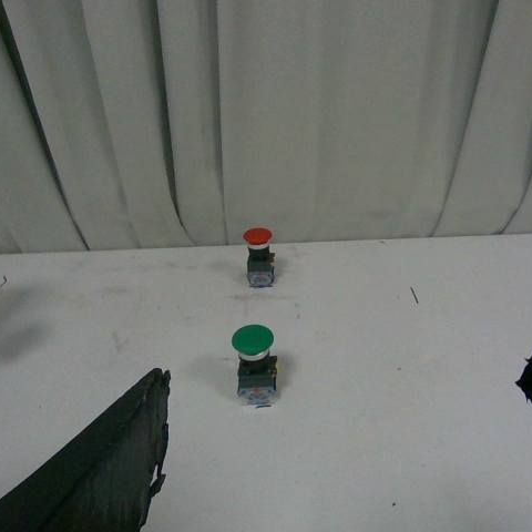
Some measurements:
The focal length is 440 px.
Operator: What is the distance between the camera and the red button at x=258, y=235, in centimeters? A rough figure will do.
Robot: 59
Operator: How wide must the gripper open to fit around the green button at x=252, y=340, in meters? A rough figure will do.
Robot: 0.04
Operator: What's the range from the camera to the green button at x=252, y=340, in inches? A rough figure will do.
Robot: 16
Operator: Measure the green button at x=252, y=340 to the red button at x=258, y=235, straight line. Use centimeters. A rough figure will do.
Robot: 22
